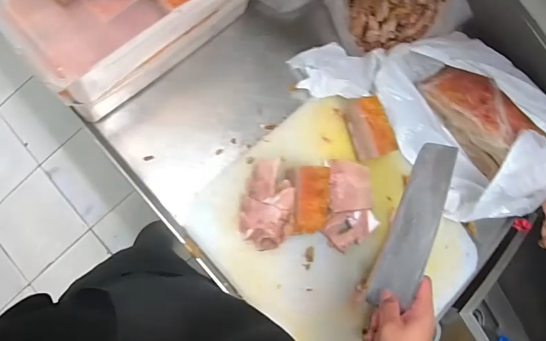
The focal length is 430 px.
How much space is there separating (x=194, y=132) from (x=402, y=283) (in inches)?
14.47

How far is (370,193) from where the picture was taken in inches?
24.84

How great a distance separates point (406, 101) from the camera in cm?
66.8

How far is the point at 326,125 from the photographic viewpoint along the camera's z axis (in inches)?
25.58

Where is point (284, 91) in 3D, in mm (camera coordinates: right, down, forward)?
(23, -131, 708)

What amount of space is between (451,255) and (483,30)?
43.0 cm

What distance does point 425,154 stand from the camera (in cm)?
49.4

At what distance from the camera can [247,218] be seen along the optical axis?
58.2cm

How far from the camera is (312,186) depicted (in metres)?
0.573

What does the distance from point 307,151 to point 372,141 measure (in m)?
0.102

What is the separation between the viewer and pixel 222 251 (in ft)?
1.896

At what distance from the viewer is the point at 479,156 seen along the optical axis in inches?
27.15

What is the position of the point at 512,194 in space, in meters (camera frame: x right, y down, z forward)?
(0.392, 0.026, 0.611)

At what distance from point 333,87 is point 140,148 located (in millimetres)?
307

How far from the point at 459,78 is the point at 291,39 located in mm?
298

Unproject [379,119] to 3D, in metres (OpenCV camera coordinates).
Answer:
(0.153, -0.074, 0.593)

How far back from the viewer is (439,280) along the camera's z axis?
0.633 meters
